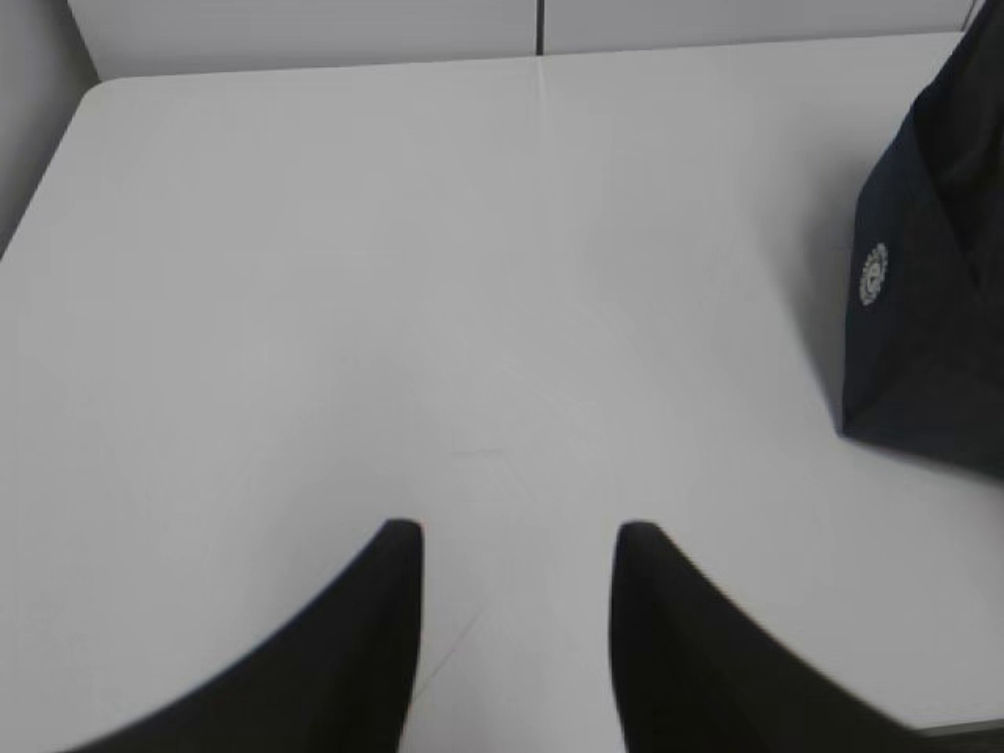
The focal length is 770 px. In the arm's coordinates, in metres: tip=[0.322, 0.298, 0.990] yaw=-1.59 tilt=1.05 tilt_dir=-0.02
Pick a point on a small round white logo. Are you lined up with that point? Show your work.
Small round white logo: pixel (874, 275)
Where the gripper would land if it went straight down: below the image
Offset right in the image ≈ 0.197 m
Offset up in the image ≈ 0.251 m
Image right, in the arm's axes = (cos(yaw), sin(yaw)) = (cos(-1.59), sin(-1.59)) = (-0.019, -1.000)
Image up, in the arm's axes = (-sin(yaw), cos(yaw)) = (1.000, -0.019)
Move = offset right · image right + offset up · image up = 0.197 · (-0.019, -1.000) + 0.251 · (1.000, -0.019) = (0.247, -0.202) m
New position = tip + move = (0.322, 0.298) + (0.247, -0.202) = (0.569, 0.096) m
Distance to move = √(0.247² + (-0.202)²) = 0.319 m
Lined up (within 0.02 m)? 0.319 ≥ 0.02, so no
